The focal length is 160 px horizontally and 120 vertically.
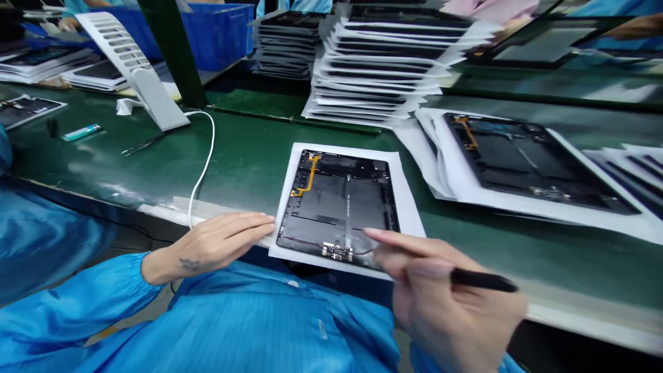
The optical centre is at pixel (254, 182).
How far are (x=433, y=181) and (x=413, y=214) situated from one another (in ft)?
0.273

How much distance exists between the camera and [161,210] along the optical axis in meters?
0.254

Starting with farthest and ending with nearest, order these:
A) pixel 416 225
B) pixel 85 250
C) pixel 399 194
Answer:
pixel 85 250 > pixel 399 194 > pixel 416 225

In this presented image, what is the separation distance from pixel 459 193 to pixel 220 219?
0.318 metres

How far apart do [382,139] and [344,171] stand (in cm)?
17.5

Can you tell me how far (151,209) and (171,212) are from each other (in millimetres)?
34

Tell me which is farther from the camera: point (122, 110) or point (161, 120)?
point (122, 110)

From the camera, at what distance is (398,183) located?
27.1 centimetres

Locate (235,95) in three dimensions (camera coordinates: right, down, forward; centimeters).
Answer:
(-5.3, -32.7, 46.4)

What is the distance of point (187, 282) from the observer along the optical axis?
0.344m

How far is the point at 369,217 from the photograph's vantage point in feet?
0.789

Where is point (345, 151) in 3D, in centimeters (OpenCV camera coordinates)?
(17.8, -8.1, 32.1)

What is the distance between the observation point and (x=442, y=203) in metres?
0.255

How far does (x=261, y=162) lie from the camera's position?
31.6cm

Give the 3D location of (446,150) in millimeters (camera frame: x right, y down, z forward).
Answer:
(314, -70, 266)

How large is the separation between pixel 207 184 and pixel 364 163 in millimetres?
289

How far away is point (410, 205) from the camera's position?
246 millimetres

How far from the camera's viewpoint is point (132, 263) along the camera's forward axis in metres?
0.201

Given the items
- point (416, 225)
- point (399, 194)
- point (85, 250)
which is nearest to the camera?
point (416, 225)

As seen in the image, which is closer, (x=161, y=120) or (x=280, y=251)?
(x=280, y=251)

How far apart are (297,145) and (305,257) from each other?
262 millimetres

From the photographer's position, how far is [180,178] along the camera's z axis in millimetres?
296

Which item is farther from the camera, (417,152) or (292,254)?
(417,152)
